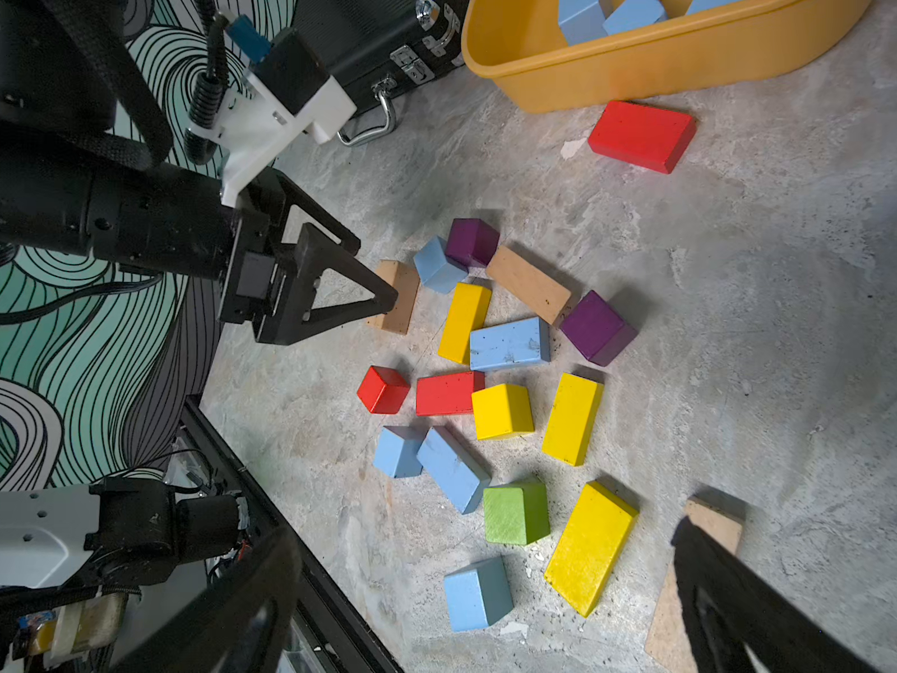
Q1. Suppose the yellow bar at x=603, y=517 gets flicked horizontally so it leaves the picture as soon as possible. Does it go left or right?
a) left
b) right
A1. b

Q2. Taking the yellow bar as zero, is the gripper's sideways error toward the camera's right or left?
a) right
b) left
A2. b

